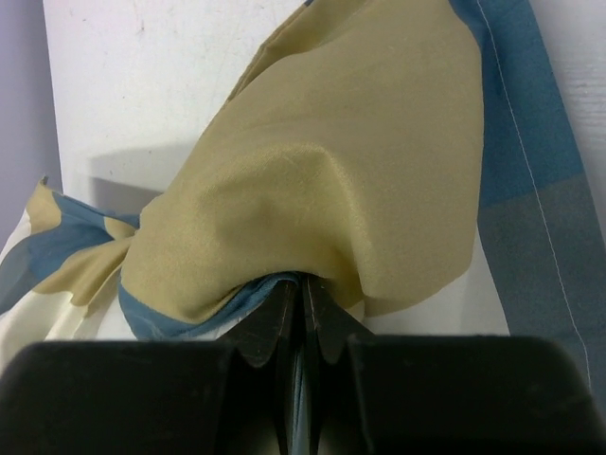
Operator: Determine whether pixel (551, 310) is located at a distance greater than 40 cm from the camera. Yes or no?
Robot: no
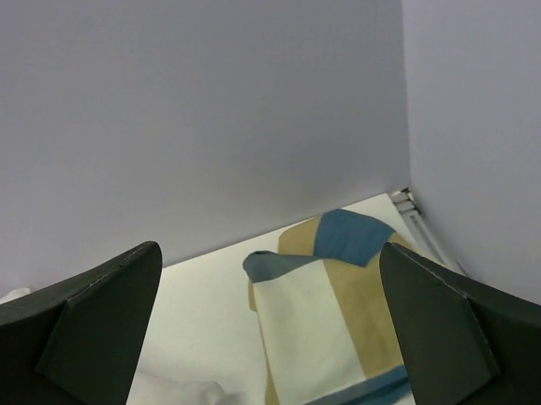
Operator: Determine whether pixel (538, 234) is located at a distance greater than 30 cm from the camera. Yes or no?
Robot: yes
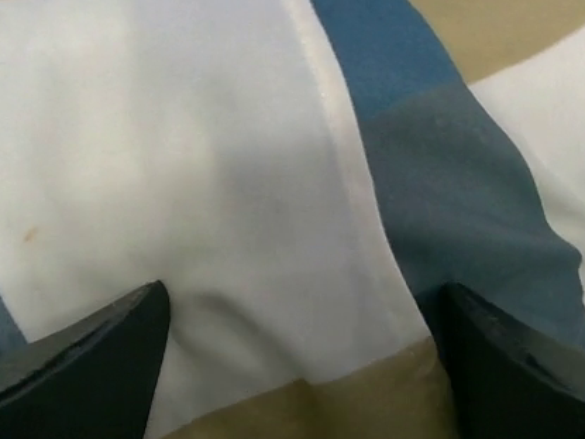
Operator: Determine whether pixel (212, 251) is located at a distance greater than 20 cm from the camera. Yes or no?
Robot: no
